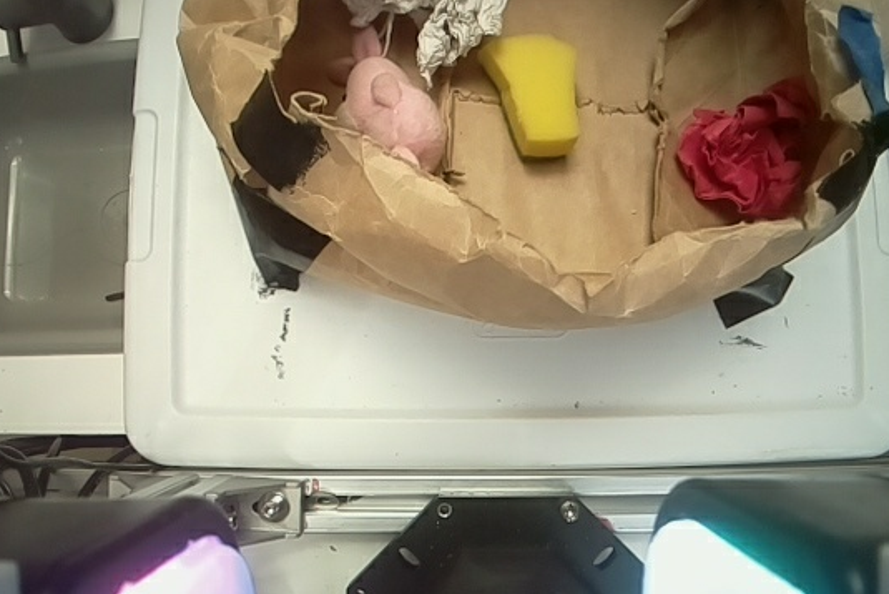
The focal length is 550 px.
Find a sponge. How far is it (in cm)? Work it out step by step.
Pixel: (535, 94)
Opposite edges: (525, 35), (531, 158)
Size in the image = sqrt((531 - 525)^2 + (158 - 35)^2) = 123 px
Actual size: about 5.6 cm
Depth = focal length * actual size / size in the image = 550 * 5.6 / 123 = 25.0 cm
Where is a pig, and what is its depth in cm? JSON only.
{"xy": [388, 105], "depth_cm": 22.8}
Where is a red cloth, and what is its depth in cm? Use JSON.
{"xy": [741, 153], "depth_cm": 24.0}
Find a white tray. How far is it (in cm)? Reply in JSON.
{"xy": [504, 380], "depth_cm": 26.9}
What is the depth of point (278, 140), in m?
0.156
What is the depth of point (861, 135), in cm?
15.4
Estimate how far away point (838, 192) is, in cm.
15.8
